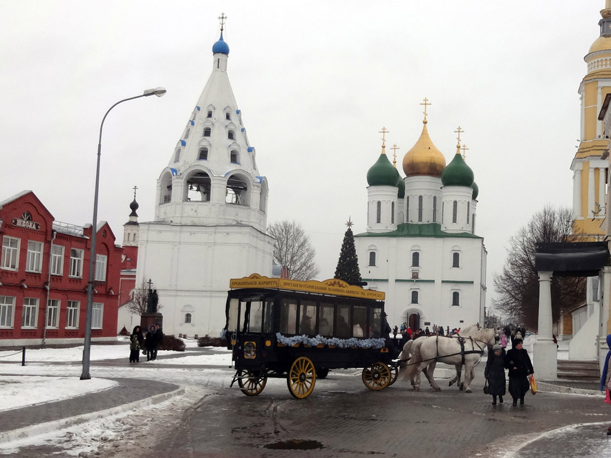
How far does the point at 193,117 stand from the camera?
64974 millimetres

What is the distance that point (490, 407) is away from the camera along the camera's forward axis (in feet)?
53.0

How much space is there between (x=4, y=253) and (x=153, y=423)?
29.8 metres

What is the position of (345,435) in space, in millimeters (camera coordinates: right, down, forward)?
(599, 3116, 11971)

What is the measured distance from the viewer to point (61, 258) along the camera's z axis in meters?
43.9

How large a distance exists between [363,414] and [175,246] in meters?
50.7

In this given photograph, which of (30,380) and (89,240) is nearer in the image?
(30,380)

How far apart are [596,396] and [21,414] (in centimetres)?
1345

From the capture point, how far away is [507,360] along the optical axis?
1664cm

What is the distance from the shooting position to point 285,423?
43.2 feet

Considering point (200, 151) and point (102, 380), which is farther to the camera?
point (200, 151)

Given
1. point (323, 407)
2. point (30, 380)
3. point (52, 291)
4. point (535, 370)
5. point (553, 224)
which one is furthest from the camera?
point (553, 224)

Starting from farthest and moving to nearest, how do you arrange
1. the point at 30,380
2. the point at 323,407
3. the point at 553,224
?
the point at 553,224 → the point at 30,380 → the point at 323,407

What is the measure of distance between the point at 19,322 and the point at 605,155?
29200mm

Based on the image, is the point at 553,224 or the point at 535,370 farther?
the point at 553,224

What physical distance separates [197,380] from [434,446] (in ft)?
39.4

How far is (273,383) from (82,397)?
706cm

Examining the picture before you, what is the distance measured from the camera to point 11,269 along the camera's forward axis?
132 feet

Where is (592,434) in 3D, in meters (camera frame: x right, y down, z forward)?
(4.38, 3.14, 12.07)

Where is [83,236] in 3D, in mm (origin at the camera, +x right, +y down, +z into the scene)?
(-12716, 437, 45729)

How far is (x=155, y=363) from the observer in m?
29.8

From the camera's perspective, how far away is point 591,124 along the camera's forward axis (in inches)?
1926

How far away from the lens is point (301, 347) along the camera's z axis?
57.0ft
